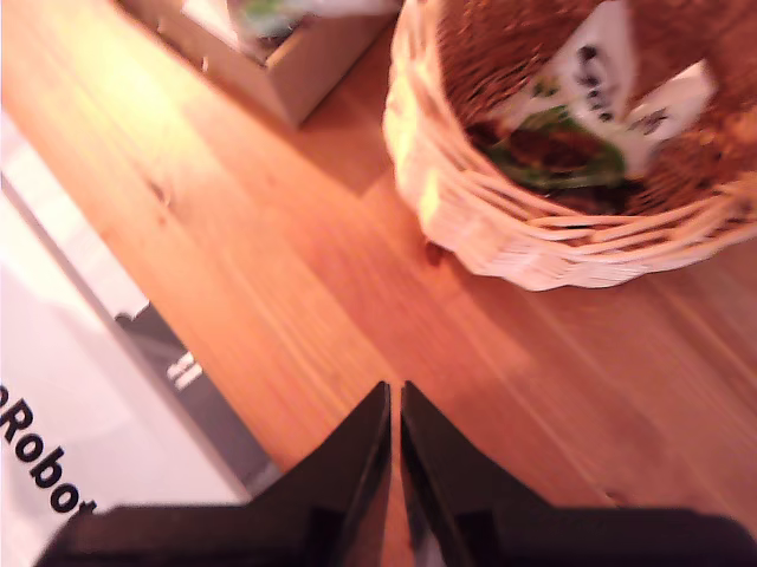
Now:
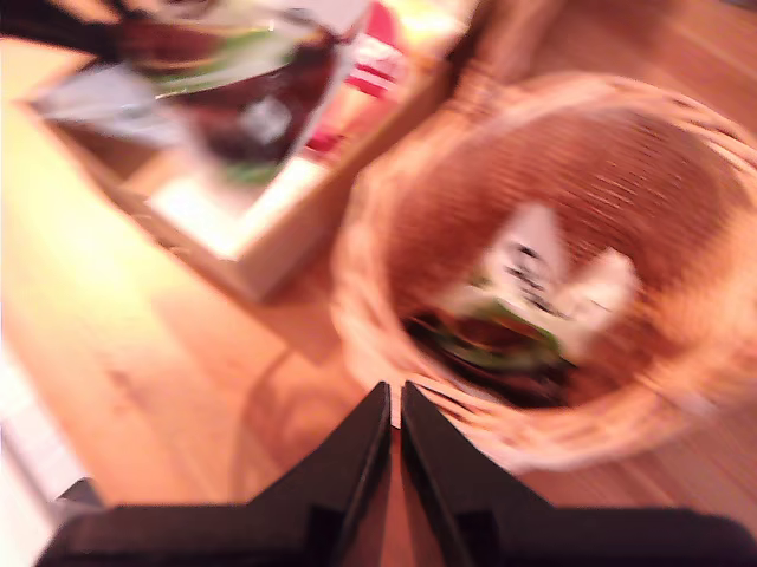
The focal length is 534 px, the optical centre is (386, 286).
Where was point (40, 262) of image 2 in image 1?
[65, 67]
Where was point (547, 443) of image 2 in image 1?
[609, 245]
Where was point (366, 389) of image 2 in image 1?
[408, 211]
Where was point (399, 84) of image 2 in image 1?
out of view
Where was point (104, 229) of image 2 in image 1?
[129, 32]
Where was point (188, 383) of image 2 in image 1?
[228, 197]
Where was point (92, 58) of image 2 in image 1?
out of view
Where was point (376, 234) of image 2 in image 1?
[440, 17]
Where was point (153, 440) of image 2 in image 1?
[196, 250]
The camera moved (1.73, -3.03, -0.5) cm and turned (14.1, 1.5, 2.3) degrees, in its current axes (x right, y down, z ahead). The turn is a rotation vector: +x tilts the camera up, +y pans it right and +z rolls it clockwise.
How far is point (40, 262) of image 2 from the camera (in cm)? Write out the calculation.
Same point in image 1: (65, 67)
Lens distortion: small
Corrected for the turn = (65, 67) rotated by (-14.1, -1.5, -2.3) degrees = (61, 219)
Disparity in y = 219 - 262 = -43 px
Pixels from centre = 219 - 286 = -67 px
Depth = (focal length * move down - pixels from centre * move ahead) / disparity = (534 * (-3.03) - (-67) * (-0.5)) / (-43) = (-1618.02 - 33.5) / (-43) = -1651.52 / (-43) = 38.4 cm
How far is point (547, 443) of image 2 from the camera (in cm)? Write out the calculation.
Same point in image 1: (609, 245)
Lens distortion: small
Corrected for the turn = (609, 245) rotated by (-14.1, -1.5, -2.3) degrees = (596, 368)
Disparity in y = 368 - 443 = -75 px
Pixels from centre = 368 - 286 = 82 px
Depth = (focal length * move down - pixels from centre * move ahead) / disparity = (534 * (-3.03) - 82 * (-0.5)) / (-75) = (-1618.02 - (-41)) / (-75) = -1577.02 / (-75) = 21.0 cm
